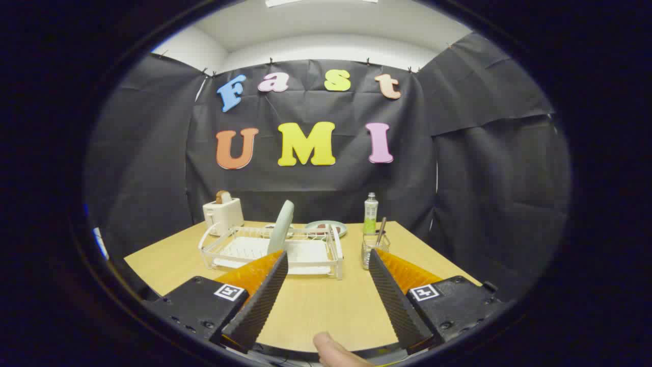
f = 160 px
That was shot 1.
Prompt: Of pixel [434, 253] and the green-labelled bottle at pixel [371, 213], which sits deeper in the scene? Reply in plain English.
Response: The green-labelled bottle at pixel [371, 213] is deeper.

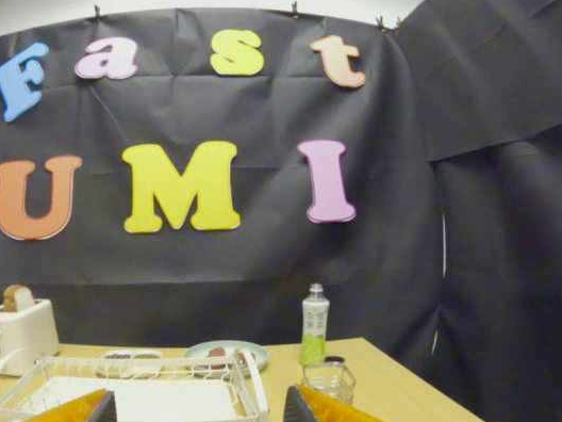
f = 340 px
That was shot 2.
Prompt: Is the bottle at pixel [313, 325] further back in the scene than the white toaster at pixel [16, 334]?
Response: yes

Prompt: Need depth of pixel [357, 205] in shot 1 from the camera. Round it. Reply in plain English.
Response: Maybe 98 centimetres.

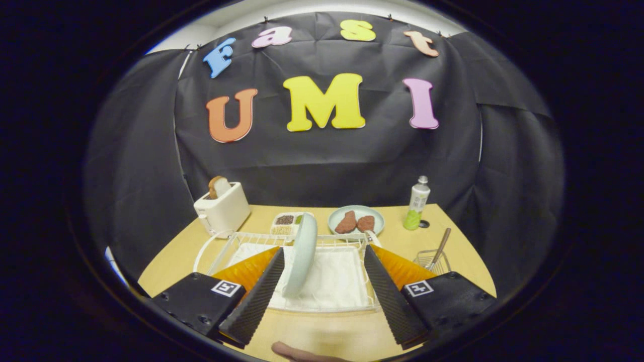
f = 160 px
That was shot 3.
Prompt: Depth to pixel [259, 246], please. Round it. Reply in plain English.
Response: Around 44 centimetres.

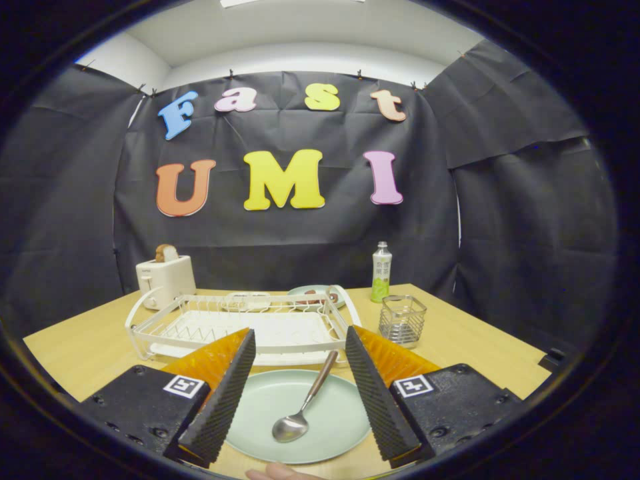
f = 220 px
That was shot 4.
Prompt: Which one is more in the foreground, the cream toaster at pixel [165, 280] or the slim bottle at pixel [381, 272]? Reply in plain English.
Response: Going with the cream toaster.

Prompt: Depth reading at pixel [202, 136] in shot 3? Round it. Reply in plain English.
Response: 64 centimetres or so.

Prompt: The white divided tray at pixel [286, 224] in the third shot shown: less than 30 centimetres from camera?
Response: no

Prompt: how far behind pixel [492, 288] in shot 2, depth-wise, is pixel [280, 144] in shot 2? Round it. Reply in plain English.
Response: Close to 22 centimetres.

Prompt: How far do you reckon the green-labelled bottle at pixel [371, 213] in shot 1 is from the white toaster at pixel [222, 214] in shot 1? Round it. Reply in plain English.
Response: Estimated: 65 centimetres.

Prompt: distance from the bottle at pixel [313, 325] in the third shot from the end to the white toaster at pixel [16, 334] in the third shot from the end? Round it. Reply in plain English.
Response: approx 64 centimetres

